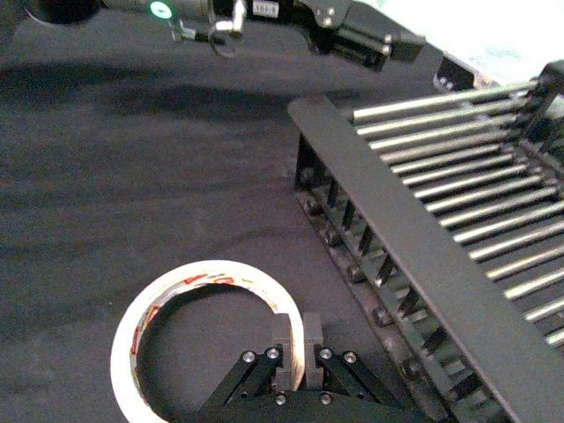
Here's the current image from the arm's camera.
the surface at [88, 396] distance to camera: 178 mm
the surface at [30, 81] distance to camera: 402 mm
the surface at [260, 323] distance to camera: 210 mm
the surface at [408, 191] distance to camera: 170 mm
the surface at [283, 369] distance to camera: 150 mm
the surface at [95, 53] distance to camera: 462 mm
